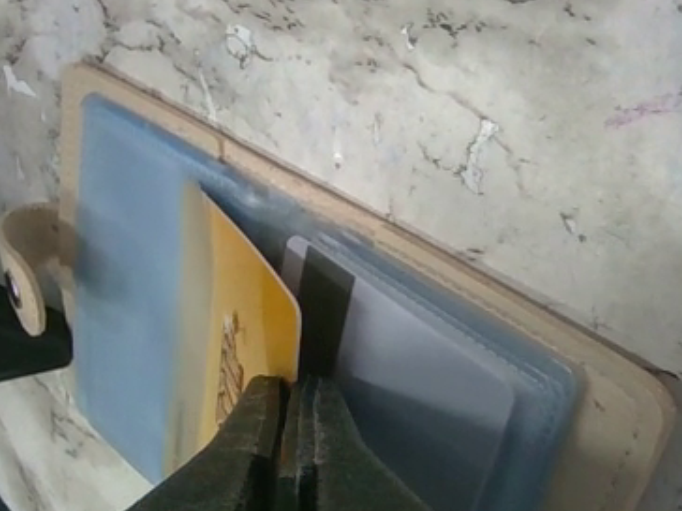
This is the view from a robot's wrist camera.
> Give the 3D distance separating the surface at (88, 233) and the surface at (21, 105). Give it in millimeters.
51
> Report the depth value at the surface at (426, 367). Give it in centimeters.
13.5
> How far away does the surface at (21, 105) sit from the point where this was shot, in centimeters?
22.8
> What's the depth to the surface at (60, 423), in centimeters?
26.2
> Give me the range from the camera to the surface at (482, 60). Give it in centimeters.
12.5
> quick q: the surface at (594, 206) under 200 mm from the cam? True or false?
true
